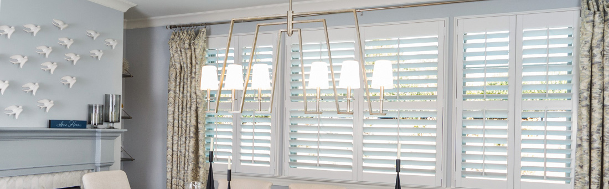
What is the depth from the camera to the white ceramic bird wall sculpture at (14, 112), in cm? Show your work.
Edges: (4, 109), (23, 109)
Actual size across the line of sight ~ 13.9 cm
Size in pixels = 23 - 4 = 19 px
Focal length ~ 450 px
Distance from the camera = focal length * actual size / size in pixels = 450 * 13.9 / 19 = 329.2 cm
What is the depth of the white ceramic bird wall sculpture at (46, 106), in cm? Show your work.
Edges: (37, 105), (54, 105)
Actual size across the line of sight ~ 13.1 cm
Size in pixels = 54 - 37 = 17 px
Distance from the camera = focal length * actual size / size in pixels = 450 * 13.1 / 17 = 346.8 cm
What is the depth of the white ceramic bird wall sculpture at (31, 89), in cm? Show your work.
Edges: (22, 86), (39, 86)
Actual size across the line of sight ~ 13.5 cm
Size in pixels = 39 - 22 = 17 px
Distance from the camera = focal length * actual size / size in pixels = 450 * 13.5 / 17 = 357.4 cm
